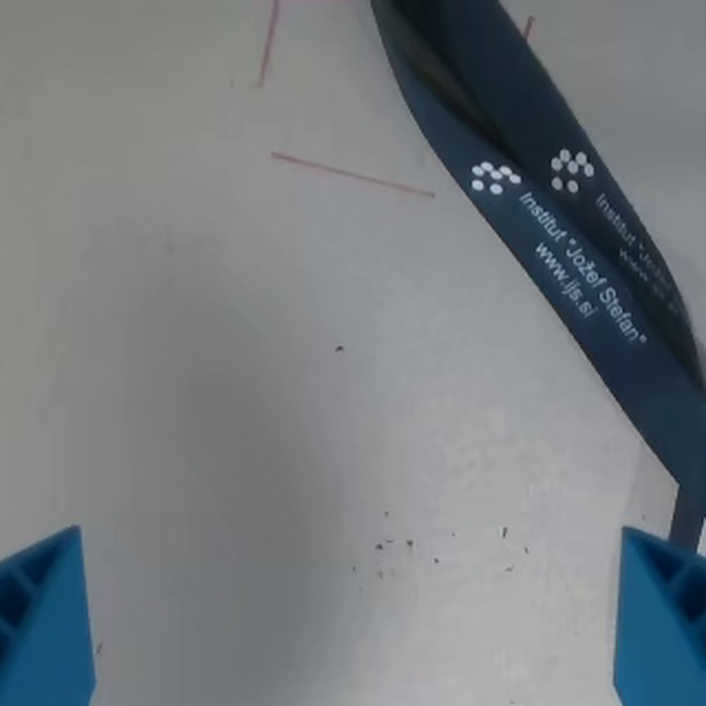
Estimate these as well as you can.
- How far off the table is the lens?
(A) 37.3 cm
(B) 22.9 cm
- A
